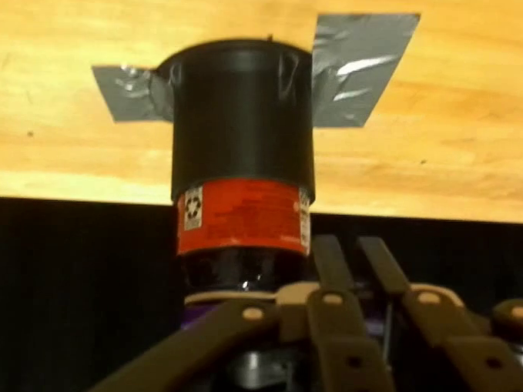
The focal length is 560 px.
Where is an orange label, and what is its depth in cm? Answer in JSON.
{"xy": [237, 212], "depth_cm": 27.3}
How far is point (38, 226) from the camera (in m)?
0.696
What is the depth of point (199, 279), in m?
0.280
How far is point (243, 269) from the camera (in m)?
0.272
